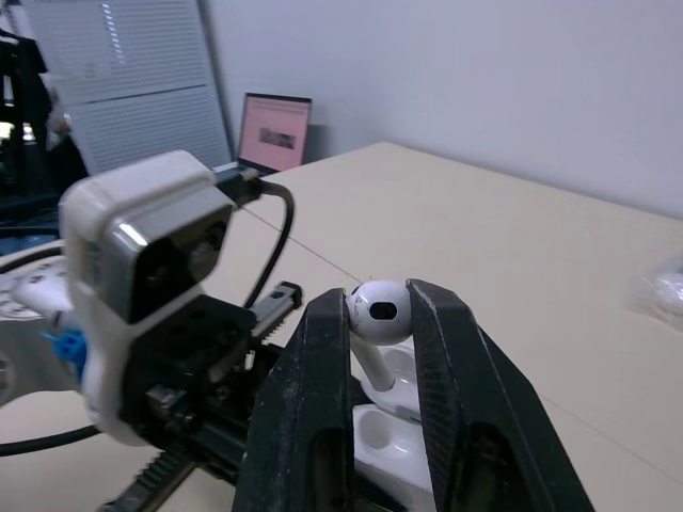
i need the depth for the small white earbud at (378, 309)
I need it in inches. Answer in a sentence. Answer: The small white earbud at (378, 309) has a depth from the camera of 3.8 inches.
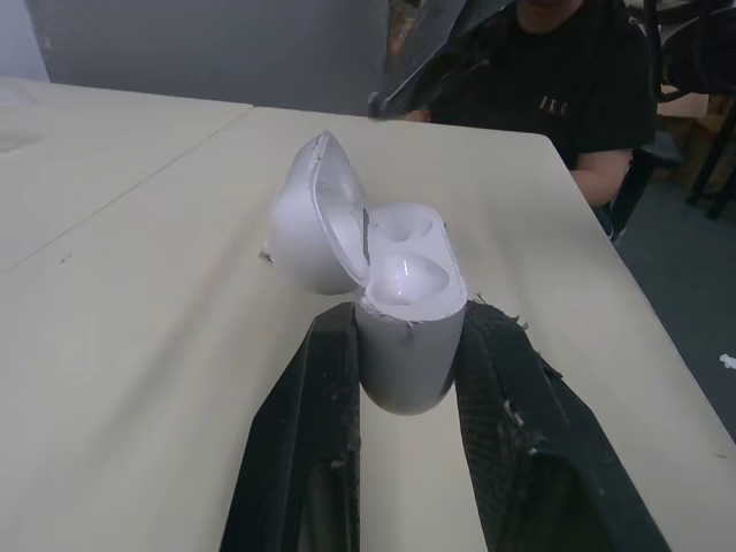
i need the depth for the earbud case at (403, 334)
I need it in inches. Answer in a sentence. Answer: The earbud case at (403, 334) has a depth from the camera of 3.0 inches.
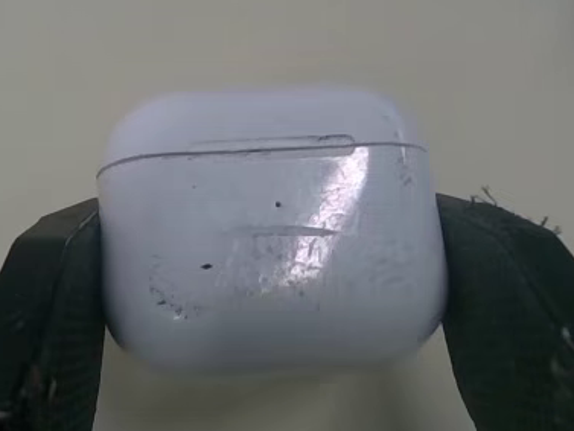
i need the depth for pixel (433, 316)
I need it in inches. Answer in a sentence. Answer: Pixel (433, 316) has a depth from the camera of 3.4 inches.
